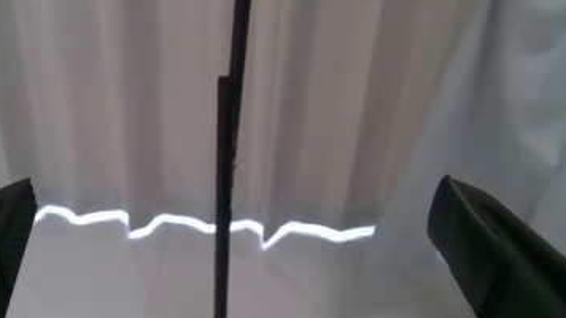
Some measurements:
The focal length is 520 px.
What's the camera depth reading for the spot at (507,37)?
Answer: Depth: 0.81 m.
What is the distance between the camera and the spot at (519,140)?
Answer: Estimated at 0.85 m.
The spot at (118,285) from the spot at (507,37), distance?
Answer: Estimated: 1.07 m.
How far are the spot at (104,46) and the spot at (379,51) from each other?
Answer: Close to 0.72 m.
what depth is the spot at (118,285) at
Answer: Looks like 1.36 m.
